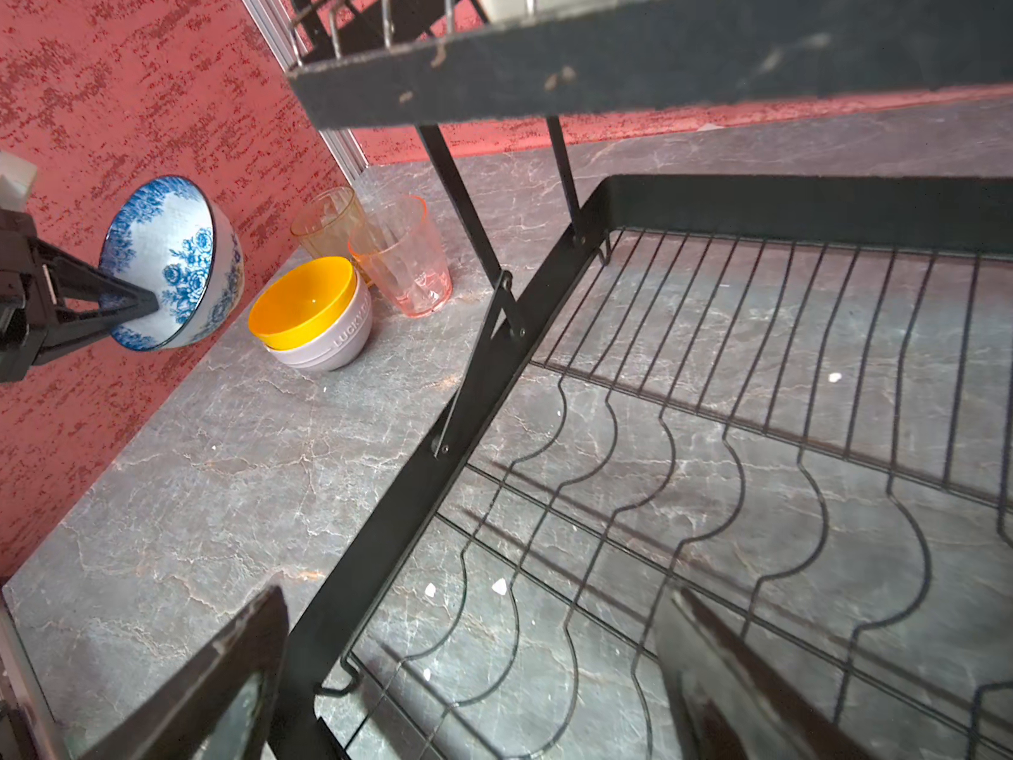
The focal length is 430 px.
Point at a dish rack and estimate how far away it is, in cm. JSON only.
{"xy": [851, 197], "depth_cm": 26.3}
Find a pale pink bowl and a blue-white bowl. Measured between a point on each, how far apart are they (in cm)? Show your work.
Pale pink bowl: at (339, 342), depth ≈ 39.9 cm
Blue-white bowl: at (161, 257), depth ≈ 33.4 cm
Difference in the image plane ≈ 13.3 cm
Depth difference = 39.9 − 33.4 = 6.5 cm
Distance = √(difference in the image plane² + depth difference²) = √(13.3² + 6.5²) = 14.8 cm
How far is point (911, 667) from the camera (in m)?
0.183
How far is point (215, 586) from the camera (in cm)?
35.2
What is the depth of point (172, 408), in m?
0.536
